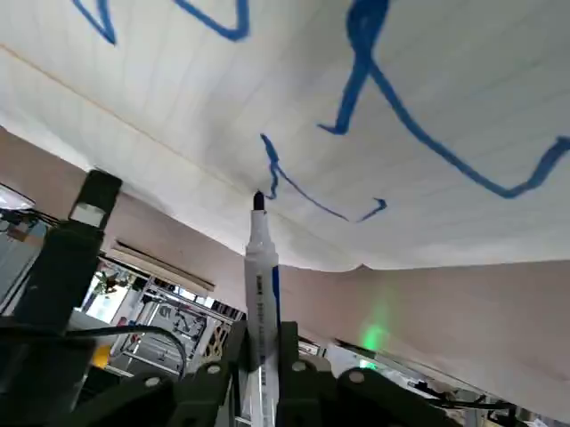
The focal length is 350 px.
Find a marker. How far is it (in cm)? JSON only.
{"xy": [262, 260], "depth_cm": 13.4}
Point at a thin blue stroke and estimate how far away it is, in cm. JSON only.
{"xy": [238, 33], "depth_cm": 7.2}
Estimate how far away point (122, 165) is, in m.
0.191
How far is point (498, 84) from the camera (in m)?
0.062
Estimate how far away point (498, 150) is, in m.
0.075
